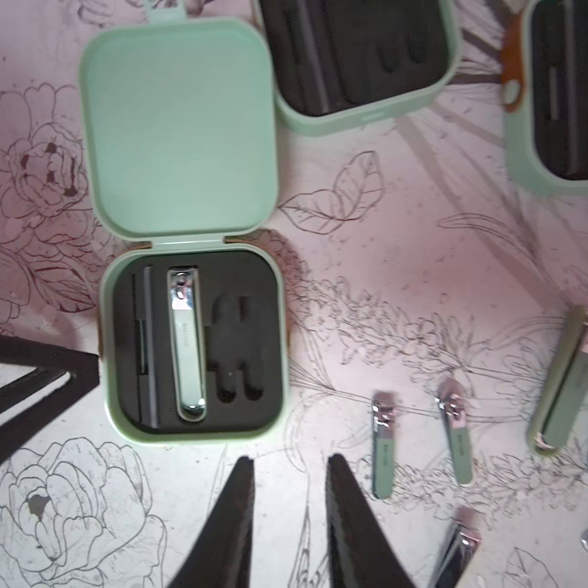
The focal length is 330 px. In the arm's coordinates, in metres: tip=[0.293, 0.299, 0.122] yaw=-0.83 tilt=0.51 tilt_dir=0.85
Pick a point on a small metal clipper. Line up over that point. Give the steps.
Small metal clipper: at (383, 403)
Going straight down, the gripper lands at: (301, 383)
Offset right in the image ~ 0.050 m
Offset up in the image ~ -0.009 m
Image right, in the arm's axes = (cos(yaw), sin(yaw)) = (cos(-0.83), sin(-0.83)) = (0.675, -0.738)
Image up, in the arm's axes = (-sin(yaw), cos(yaw)) = (0.738, 0.675)
Move = offset right * image right + offset up * image up = 0.050 * (0.675, -0.738) + (-0.009) * (0.738, 0.675) = (0.027, -0.043) m
New position = tip + move = (0.293, 0.299) + (0.027, -0.043) = (0.320, 0.256) m
Length of the move = sqrt(0.027**2 + (-0.043)**2) = 0.051 m
Lined up to begin with (within 0.02 m)? 0.051 >= 0.02, so no
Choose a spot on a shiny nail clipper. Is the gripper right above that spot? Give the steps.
Shiny nail clipper: at (586, 335)
Going straight down, the gripper lands at: (301, 383)
Offset right in the image ~ 0.161 m
Offset up in the image ~ 0.031 m
Image right, in the arm's axes = (cos(yaw), sin(yaw)) = (cos(-0.83), sin(-0.83)) = (0.675, -0.738)
Image up, in the arm's axes = (-sin(yaw), cos(yaw)) = (0.738, 0.675)
Move = offset right * image right + offset up * image up = 0.161 * (0.675, -0.738) + 0.031 * (0.738, 0.675) = (0.132, -0.098) m
New position = tip + move = (0.293, 0.299) + (0.132, -0.098) = (0.425, 0.201) m
Length of the move = sqrt(0.132**2 + (-0.098)**2) = 0.164 m
Lined up (within 0.02 m)? 0.164 >= 0.02, so no
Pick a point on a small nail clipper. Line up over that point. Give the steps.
Small nail clipper: at (452, 405)
Going straight down, the gripper lands at: (301, 383)
Offset right in the image ~ 0.089 m
Offset up in the image ~ -0.008 m
Image right, in the arm's axes = (cos(yaw), sin(yaw)) = (cos(-0.83), sin(-0.83)) = (0.675, -0.738)
Image up, in the arm's axes = (-sin(yaw), cos(yaw)) = (0.738, 0.675)
Move = offset right * image right + offset up * image up = 0.089 * (0.675, -0.738) + (-0.008) * (0.738, 0.675) = (0.054, -0.071) m
New position = tip + move = (0.293, 0.299) + (0.054, -0.071) = (0.347, 0.228) m
Length of the move = sqrt(0.054**2 + (-0.071)**2) = 0.089 m
Lined up to begin with (within 0.02 m)? 0.089 >= 0.02, so no
